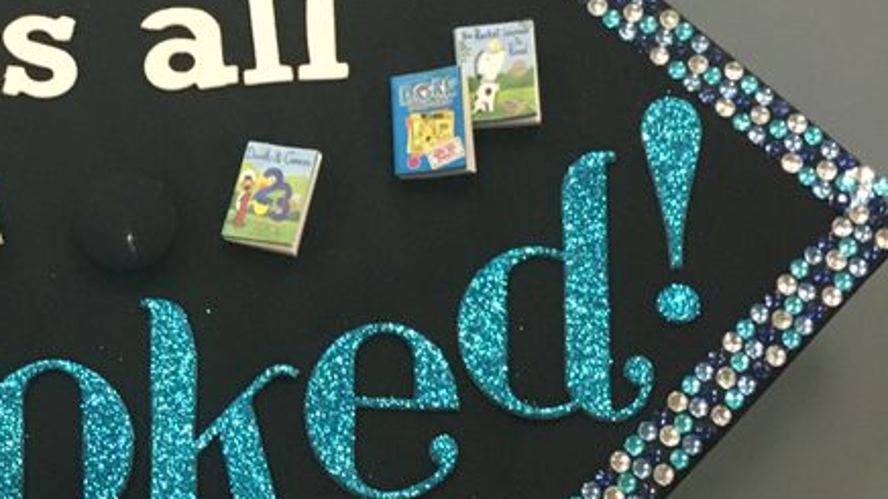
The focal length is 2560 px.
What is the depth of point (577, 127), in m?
0.594
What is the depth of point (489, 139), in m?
0.599
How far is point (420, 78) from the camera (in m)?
0.599
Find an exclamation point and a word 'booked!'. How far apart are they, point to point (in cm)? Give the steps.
Exclamation point: pixel (673, 190), depth ≈ 58.8 cm
Word 'booked!': pixel (168, 385), depth ≈ 59.7 cm
Difference across the image ≈ 12.5 cm
Depth difference = 59.7 - 58.8 = 0.9 cm
Straight-line distance = √(difference across the image² + depth difference²) = √(12.5² + 0.9²) = 12.5 cm
